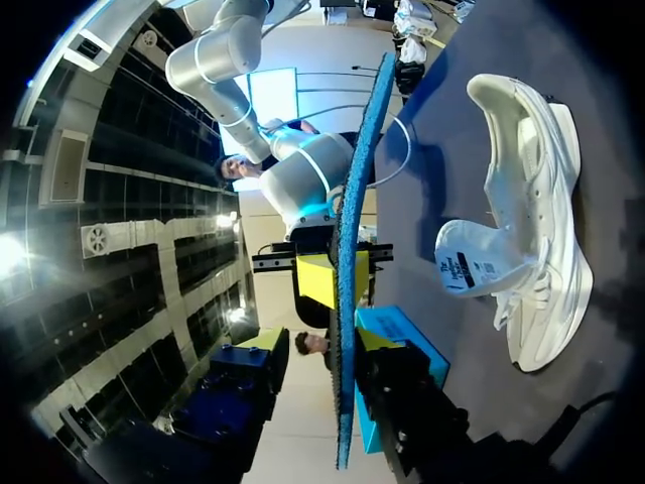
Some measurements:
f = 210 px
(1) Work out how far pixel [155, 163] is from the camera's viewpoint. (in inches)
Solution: ~124.3 inches.
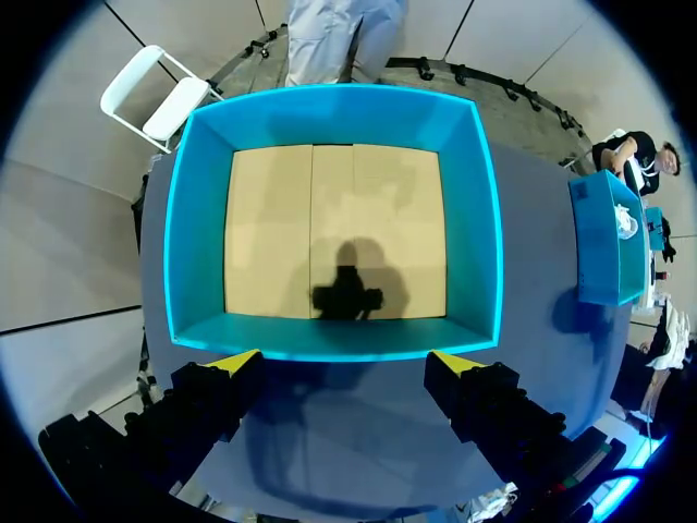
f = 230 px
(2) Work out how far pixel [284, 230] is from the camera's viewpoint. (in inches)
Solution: ~13.4 inches.
